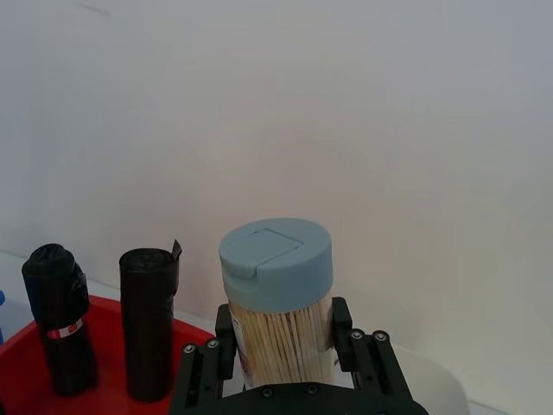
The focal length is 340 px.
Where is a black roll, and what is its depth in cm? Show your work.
Location: (149, 270)
Opposite edges: (123, 321), (172, 321)
Size in pixels = 172 - 123 = 49 px
True size ≈ 4.2 cm
Depth = focal length * true size / size in pixels = 340 * 4.2 / 49 = 29.1 cm
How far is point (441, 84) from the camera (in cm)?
27.6
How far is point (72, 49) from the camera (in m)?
0.362
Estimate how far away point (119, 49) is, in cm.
34.7
